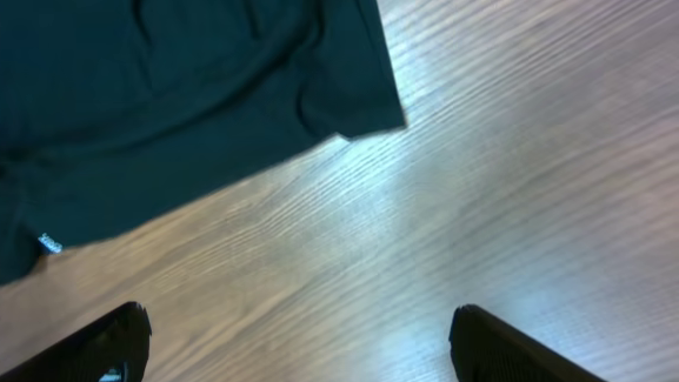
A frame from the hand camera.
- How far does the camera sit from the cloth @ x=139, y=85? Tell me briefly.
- About 392 mm from the camera.
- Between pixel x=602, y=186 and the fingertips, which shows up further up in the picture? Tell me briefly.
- Pixel x=602, y=186 is further up in the picture.
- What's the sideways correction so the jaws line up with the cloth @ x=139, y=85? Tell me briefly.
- About 167 mm to the left, I think.
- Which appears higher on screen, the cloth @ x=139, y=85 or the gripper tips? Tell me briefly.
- In the photo, the cloth @ x=139, y=85 appears higher than the gripper tips.
